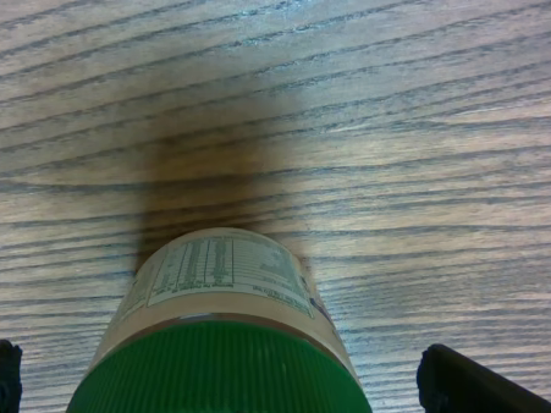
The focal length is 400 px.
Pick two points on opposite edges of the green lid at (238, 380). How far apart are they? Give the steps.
Actual size: about 5.3 cm
Edges: (83, 380), (354, 380)
Size in the image = 354 - 83 = 271 px
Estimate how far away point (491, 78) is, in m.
0.122
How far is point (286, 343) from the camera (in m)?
0.075
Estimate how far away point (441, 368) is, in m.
0.085
